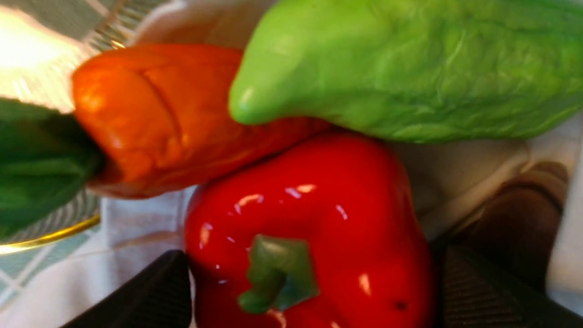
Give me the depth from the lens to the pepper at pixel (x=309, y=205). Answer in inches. About 4 inches
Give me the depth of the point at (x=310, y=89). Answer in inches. About 3 inches
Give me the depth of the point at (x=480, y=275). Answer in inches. About 4 inches
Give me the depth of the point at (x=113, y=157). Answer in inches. About 3 inches
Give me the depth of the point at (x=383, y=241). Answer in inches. About 4 inches
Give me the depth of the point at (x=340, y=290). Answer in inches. About 4 inches
